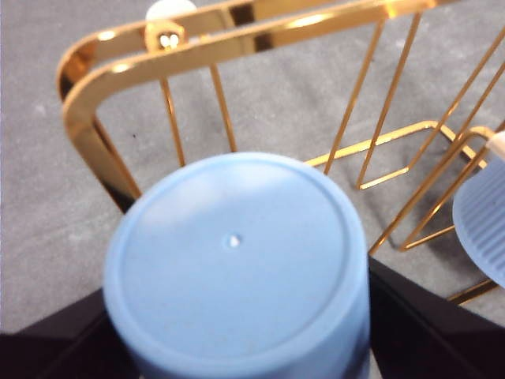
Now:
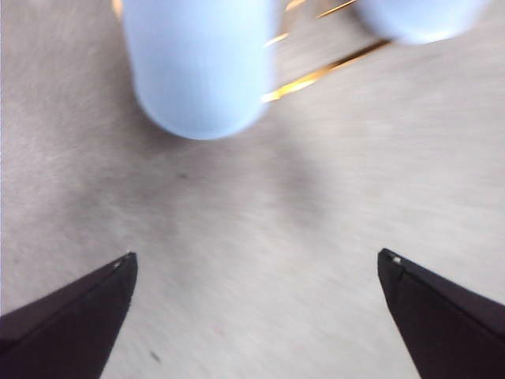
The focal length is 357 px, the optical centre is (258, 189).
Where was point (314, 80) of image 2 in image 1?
hidden
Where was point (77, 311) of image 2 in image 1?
on the gripper
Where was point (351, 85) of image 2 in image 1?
hidden
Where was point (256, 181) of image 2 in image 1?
out of view
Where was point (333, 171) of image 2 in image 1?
out of view
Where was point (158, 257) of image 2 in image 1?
out of view
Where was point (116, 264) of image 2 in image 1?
on the gripper
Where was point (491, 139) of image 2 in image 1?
out of view
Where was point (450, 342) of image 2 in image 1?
on the gripper
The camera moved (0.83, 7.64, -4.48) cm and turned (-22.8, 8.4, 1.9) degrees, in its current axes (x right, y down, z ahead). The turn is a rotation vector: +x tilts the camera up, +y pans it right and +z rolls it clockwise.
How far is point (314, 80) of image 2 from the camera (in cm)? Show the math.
Same point in image 1: hidden, so can't triangulate
Estimated depth ~ 28.5 cm
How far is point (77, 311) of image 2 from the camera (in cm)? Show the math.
Same point in image 1: it moves with the camera, so can't triangulate
Estimated depth ~ 9.4 cm
